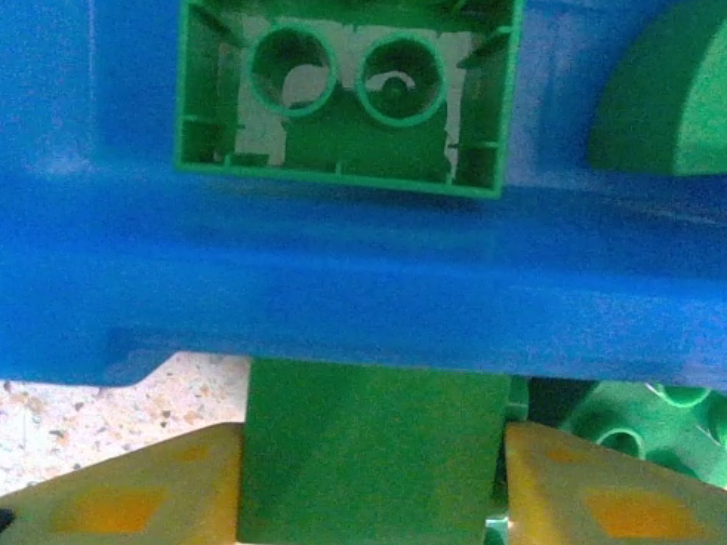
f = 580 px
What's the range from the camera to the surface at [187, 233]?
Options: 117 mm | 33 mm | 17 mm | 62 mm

62 mm

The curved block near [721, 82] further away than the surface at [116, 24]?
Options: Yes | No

No

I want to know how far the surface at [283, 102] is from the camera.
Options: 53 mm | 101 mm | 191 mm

101 mm

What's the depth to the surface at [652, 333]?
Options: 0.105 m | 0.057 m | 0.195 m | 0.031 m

0.057 m

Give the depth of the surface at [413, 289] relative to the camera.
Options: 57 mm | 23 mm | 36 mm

57 mm

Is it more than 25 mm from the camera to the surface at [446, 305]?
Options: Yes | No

Yes

